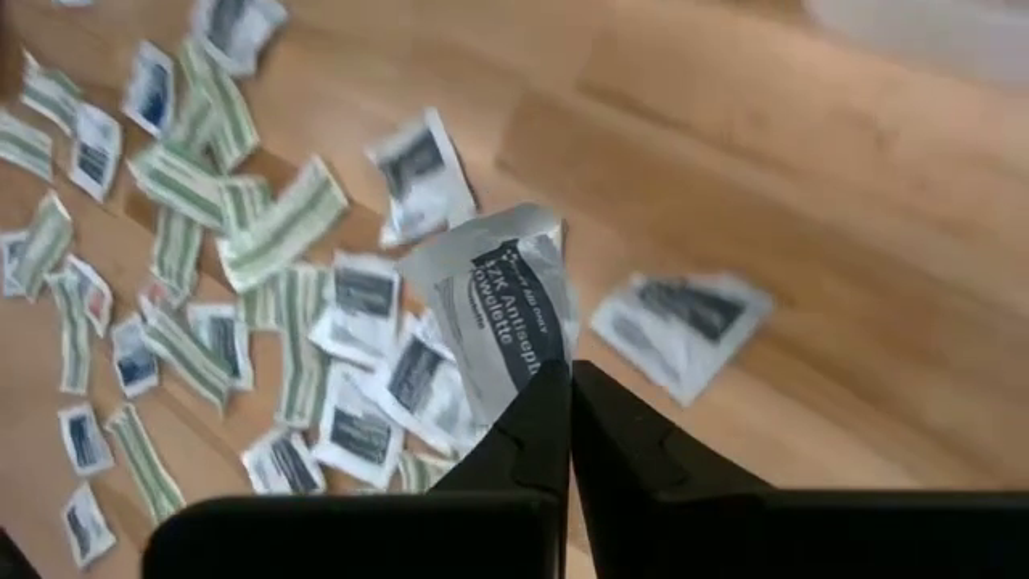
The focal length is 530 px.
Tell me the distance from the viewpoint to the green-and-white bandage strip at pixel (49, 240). It's about 380mm away.
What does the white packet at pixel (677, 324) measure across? roughly 45mm
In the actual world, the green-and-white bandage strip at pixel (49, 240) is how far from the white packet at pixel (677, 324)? roughly 449mm
